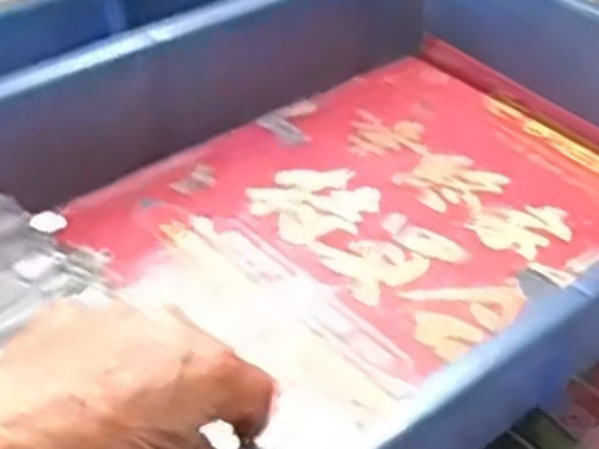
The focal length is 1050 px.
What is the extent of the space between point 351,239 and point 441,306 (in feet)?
0.214

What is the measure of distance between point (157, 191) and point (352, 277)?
0.121m

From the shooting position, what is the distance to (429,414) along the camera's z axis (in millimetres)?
348

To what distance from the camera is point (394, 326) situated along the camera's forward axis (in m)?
0.490

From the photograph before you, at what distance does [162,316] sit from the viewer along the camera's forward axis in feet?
1.192

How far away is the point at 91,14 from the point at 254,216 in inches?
5.89

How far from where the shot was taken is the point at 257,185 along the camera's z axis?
22.77 inches

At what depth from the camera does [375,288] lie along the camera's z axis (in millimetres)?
511

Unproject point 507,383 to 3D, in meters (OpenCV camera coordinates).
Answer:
(0.077, 0.059, 0.383)

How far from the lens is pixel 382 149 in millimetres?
613

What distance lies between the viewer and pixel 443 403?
0.352 metres

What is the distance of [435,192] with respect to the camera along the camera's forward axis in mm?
572

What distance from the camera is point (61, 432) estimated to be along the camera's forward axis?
303 millimetres

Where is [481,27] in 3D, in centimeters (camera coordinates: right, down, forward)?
(12.7, -13.5, 72.4)

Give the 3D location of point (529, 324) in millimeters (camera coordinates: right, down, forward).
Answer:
(85, 37, 378)
